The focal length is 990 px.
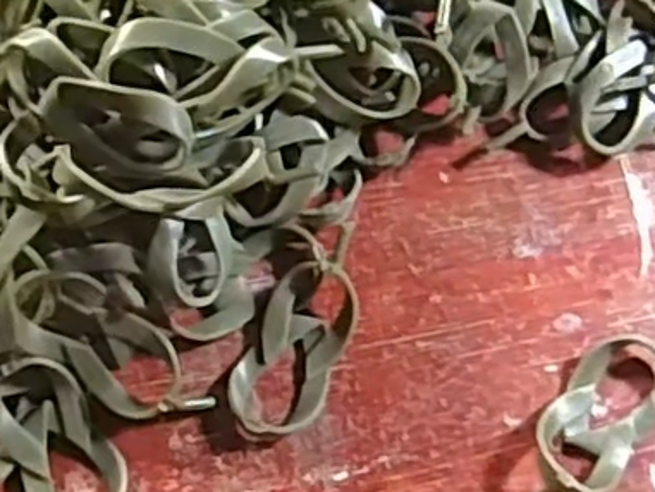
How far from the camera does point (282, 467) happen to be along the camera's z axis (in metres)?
0.239

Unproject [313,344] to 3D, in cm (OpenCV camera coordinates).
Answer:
(-0.4, 2.4, 24.7)

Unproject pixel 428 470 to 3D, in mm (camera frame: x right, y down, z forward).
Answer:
(24, 53, 240)

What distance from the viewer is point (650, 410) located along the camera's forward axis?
24.3 cm

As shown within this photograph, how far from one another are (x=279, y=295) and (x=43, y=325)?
0.057 meters

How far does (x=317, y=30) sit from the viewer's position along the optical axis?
0.776 ft

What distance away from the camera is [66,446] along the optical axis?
237mm

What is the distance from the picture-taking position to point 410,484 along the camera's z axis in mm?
239

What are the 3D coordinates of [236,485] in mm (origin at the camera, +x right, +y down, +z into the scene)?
(-22, 57, 237)

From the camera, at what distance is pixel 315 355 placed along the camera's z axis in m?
0.245

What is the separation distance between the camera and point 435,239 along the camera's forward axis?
0.261 metres

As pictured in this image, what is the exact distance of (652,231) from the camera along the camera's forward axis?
0.264m

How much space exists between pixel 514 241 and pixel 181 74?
0.329ft

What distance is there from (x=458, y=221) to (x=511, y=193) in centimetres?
1.7

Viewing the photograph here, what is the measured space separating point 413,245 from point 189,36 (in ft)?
0.281

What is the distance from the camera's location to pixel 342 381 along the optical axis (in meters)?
0.246
